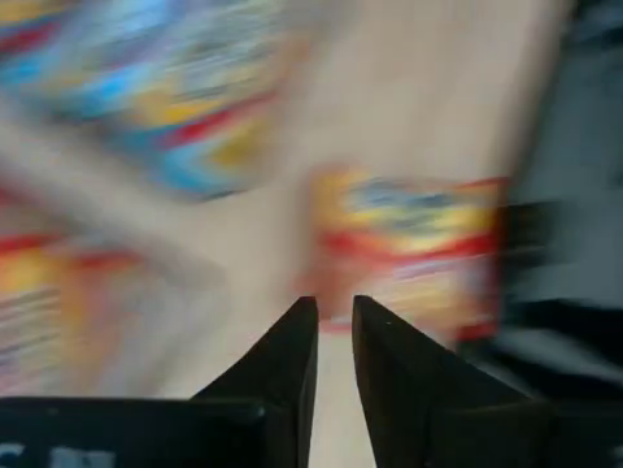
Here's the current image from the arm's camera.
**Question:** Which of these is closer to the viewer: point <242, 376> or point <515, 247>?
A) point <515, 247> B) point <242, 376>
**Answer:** B) point <242, 376>

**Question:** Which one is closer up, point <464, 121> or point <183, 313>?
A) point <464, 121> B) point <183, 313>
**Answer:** B) point <183, 313>

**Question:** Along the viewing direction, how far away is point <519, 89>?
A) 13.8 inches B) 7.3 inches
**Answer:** A) 13.8 inches

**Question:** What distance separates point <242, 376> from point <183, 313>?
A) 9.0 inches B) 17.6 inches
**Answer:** A) 9.0 inches

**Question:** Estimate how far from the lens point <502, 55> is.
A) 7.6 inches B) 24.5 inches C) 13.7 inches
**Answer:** C) 13.7 inches

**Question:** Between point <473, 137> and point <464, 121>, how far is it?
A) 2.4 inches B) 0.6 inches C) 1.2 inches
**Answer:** B) 0.6 inches

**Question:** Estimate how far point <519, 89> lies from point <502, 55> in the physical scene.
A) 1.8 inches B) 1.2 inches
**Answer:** B) 1.2 inches

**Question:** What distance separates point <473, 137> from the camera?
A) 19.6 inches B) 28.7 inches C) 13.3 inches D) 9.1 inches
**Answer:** C) 13.3 inches

